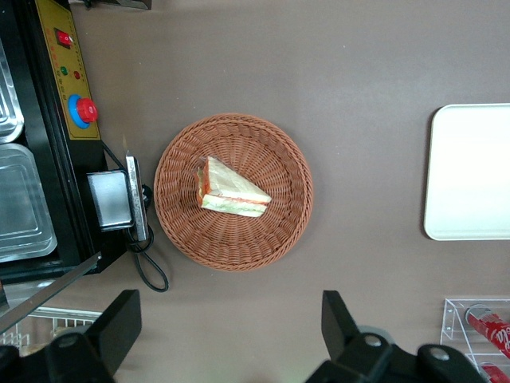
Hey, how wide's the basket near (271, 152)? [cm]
29.0 cm
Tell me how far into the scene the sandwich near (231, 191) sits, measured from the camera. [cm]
51.0 cm
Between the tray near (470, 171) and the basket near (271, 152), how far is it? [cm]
39.1 cm
